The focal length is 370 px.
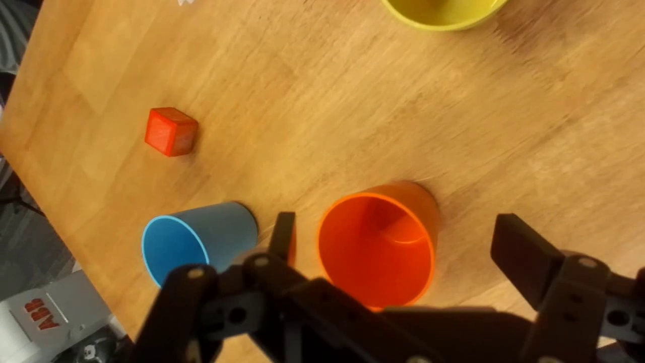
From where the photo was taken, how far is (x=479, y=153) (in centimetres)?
26.5

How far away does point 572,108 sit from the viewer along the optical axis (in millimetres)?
236

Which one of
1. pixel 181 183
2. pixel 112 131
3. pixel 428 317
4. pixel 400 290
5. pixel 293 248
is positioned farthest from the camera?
pixel 112 131

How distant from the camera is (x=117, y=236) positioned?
0.473 metres

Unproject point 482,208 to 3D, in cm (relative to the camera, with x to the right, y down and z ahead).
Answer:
(11.7, 1.9, 27.3)

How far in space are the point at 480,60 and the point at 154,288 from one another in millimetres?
440

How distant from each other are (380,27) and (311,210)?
16.3cm

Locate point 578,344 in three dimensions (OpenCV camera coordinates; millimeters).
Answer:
(51, 32, 74)

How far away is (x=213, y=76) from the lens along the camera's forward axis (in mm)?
351

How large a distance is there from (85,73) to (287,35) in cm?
27.3

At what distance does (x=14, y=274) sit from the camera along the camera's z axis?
7.107ft

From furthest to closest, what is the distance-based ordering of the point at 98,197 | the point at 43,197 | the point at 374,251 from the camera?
1. the point at 43,197
2. the point at 98,197
3. the point at 374,251

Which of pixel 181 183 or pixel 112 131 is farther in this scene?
pixel 112 131

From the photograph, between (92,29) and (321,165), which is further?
(92,29)

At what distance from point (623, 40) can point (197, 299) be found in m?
0.267

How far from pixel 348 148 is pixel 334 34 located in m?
0.091

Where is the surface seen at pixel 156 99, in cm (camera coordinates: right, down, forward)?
(-17.6, -8.9, 38.9)

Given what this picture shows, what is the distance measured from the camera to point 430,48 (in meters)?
0.264

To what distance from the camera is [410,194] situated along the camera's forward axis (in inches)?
9.66

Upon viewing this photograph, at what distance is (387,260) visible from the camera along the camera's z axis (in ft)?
0.940

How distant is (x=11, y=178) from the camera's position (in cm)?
182.9

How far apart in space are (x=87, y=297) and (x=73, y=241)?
3.501 feet

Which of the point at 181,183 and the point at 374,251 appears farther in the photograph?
the point at 181,183
